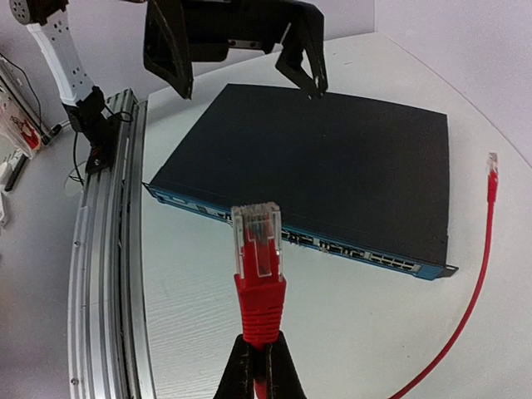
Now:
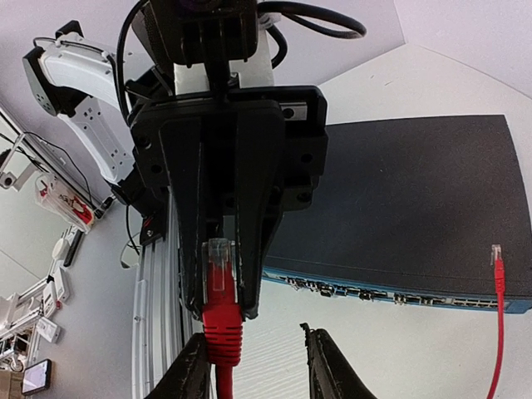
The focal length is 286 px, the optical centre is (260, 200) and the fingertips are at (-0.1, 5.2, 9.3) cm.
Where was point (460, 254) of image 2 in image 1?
[383, 218]
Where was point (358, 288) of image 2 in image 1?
[288, 231]
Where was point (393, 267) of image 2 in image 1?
[323, 217]
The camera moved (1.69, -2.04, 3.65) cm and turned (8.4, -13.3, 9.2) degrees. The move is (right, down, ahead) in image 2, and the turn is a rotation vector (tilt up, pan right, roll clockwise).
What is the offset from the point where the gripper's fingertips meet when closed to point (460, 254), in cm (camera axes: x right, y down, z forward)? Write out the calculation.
Same point in image 1: (383, 218)
Lens distortion: too large to triangulate
Depth: about 24.5 cm
Right of the camera: about 20.9 cm
Down from the camera: about 5.7 cm
Offset = (right, down, depth) - fingertips = (20.9, 5.7, 24.5) - (-0.1, 5.2, 9.3) = (21.0, 0.5, 15.2) cm
Would the fingertips close on that exact spot? no
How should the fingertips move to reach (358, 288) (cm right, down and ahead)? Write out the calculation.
Same point in image 1: (288, 231)
Lens distortion: too large to triangulate
Depth: about 28.8 cm
Right of the camera: about 10.7 cm
Down from the camera: about 9.5 cm
Offset = (right, down, depth) - fingertips = (10.7, 9.5, 28.8) - (-0.1, 5.2, 9.3) = (10.8, 4.3, 19.5) cm
Would the fingertips close on that exact spot? no
